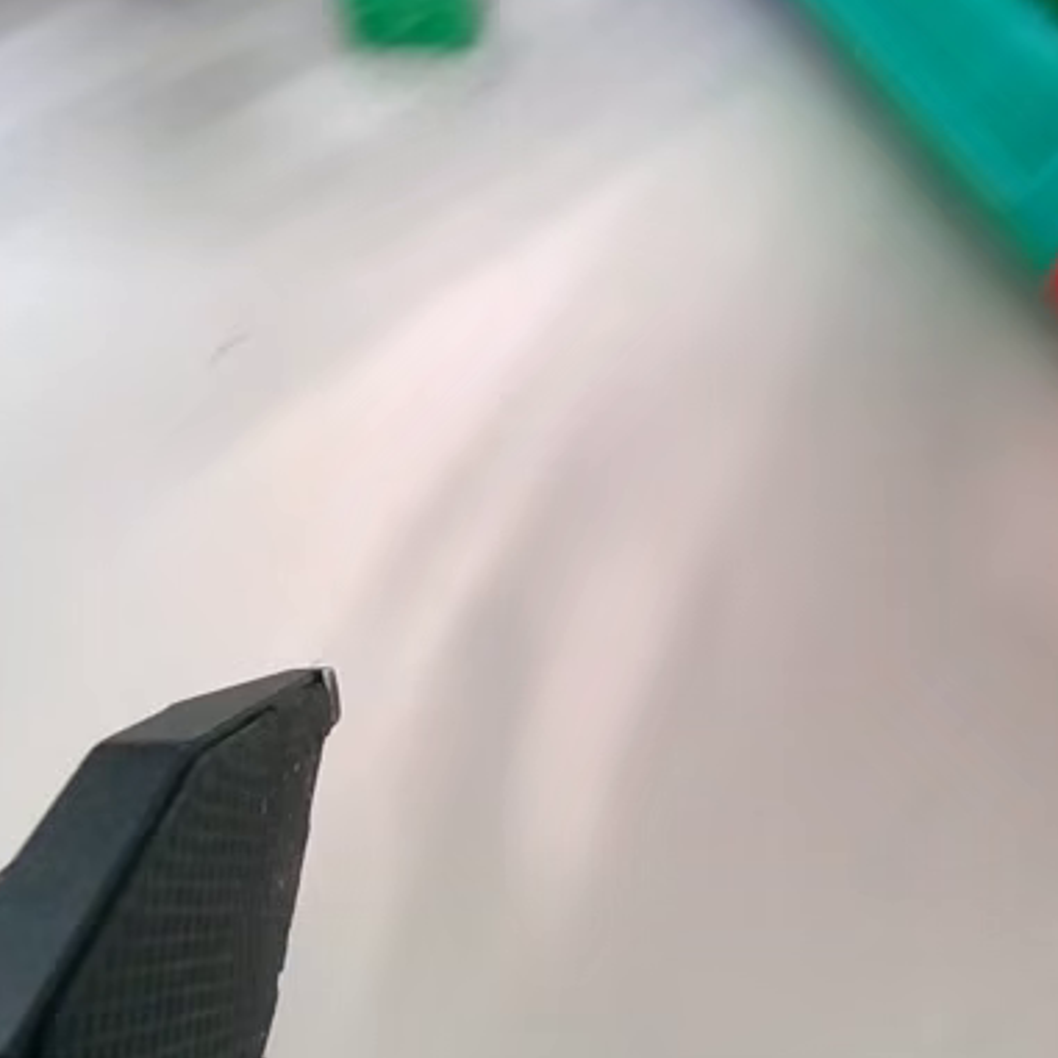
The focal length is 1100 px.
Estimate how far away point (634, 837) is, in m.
0.165
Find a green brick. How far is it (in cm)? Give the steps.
Pixel: (395, 1)
Edges: (337, 1), (481, 1)
Size in pixels = 481 − 337 = 144 px
Real size ≈ 3.3 cm
Depth = focal length × real size ÷ size in pixels = 1100 × 3.3 ÷ 144 = 25.2 cm
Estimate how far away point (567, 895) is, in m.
0.158
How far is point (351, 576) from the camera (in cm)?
19.3
